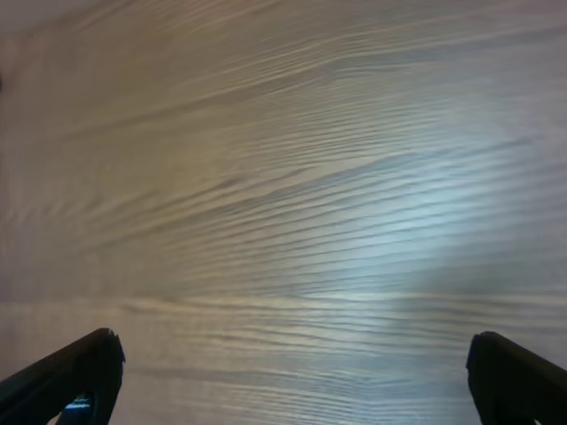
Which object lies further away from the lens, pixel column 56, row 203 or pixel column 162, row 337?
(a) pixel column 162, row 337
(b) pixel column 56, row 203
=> (b) pixel column 56, row 203
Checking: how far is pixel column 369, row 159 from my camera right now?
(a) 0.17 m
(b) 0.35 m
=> (b) 0.35 m
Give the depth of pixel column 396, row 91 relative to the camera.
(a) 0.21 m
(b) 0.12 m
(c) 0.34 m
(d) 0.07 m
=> (c) 0.34 m
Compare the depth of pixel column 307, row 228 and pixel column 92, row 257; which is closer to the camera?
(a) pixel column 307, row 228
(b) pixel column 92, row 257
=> (a) pixel column 307, row 228
